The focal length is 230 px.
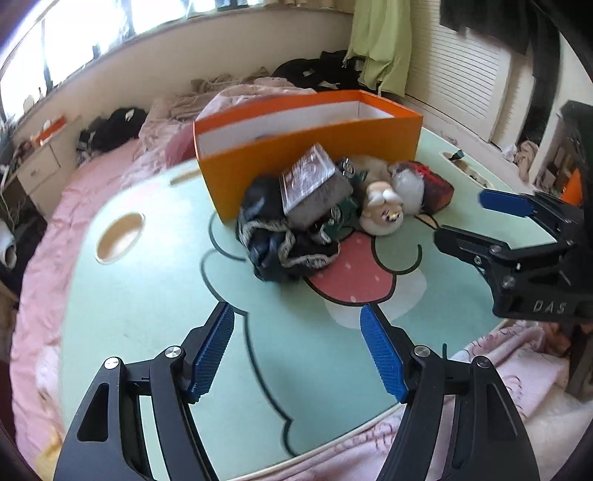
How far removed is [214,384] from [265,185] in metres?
0.137

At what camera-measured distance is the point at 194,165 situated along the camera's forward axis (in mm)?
287

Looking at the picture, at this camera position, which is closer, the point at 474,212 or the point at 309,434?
the point at 309,434

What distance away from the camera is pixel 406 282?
0.491 feet

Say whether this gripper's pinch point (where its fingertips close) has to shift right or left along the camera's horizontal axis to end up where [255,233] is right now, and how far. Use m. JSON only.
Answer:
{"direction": "left", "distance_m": 0.025}

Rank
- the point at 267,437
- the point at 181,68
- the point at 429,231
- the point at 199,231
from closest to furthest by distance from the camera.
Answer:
the point at 267,437 < the point at 429,231 < the point at 199,231 < the point at 181,68

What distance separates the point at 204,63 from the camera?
0.915 metres

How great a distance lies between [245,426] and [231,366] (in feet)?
0.130

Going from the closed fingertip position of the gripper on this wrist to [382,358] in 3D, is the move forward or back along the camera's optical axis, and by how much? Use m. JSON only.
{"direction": "back", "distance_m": 0.050}

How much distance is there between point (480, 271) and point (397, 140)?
0.519ft

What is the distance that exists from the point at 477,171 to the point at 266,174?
0.308 metres

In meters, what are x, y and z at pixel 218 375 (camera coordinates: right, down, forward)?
(-0.047, 0.078, 0.119)

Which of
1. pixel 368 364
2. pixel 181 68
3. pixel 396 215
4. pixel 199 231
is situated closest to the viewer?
pixel 368 364

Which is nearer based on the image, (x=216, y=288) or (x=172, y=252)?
(x=216, y=288)

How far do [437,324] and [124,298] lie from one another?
0.249 meters

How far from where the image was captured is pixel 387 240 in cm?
17.5

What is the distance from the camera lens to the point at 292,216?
13.6 cm

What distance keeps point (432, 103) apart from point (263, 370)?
1.241 metres

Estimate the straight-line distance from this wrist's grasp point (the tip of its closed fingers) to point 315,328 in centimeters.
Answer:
2.1

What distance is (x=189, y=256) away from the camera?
0.598 ft

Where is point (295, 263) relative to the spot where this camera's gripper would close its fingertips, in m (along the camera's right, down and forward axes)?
(0.001, -0.026, 0.009)

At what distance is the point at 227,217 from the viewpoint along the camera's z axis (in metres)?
0.202

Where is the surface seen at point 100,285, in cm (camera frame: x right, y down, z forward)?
(-19.7, 3.7, 16.8)

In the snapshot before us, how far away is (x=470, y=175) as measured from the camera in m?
0.242

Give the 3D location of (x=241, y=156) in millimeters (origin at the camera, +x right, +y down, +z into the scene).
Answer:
(-41, -72, 164)

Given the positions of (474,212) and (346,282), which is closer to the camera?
(346,282)

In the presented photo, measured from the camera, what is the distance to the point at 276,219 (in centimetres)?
14.3
